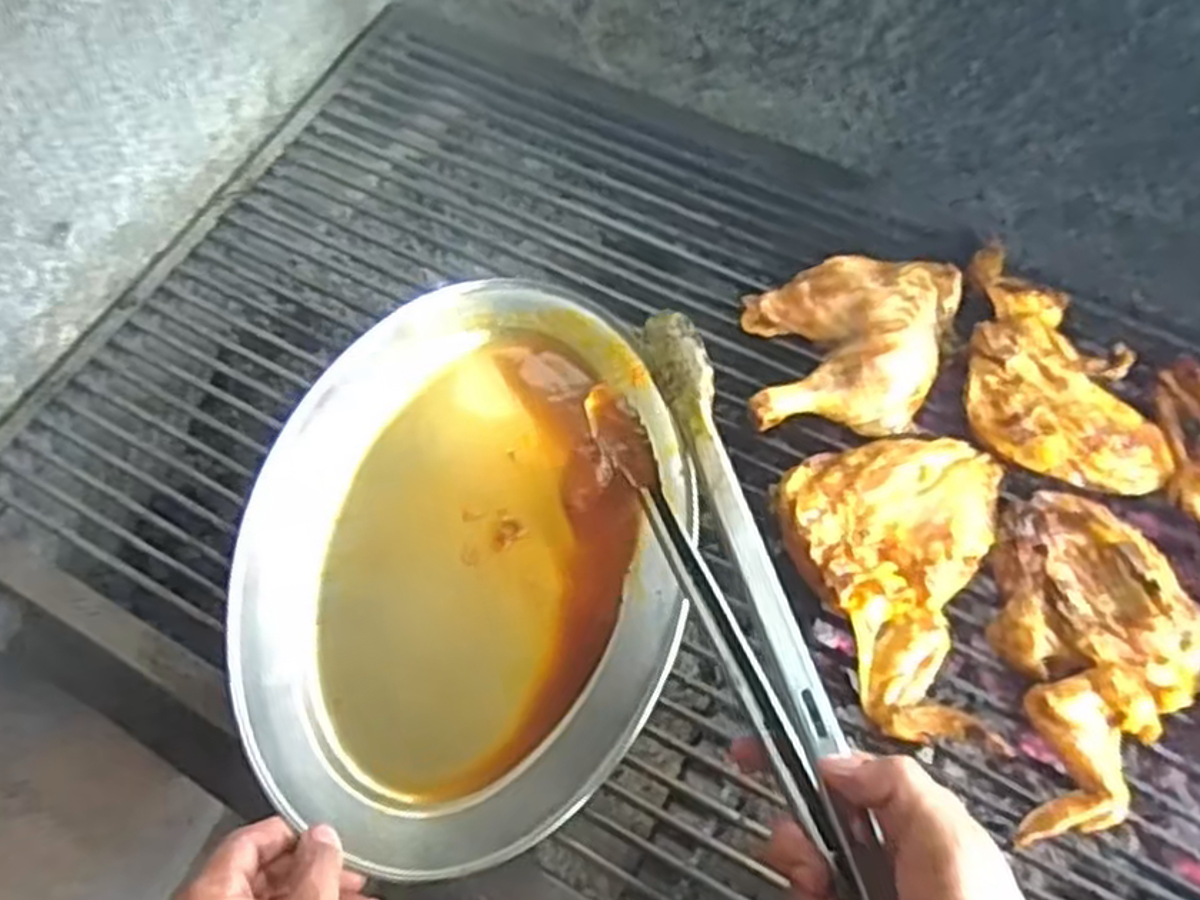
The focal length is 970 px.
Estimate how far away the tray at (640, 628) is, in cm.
58.5
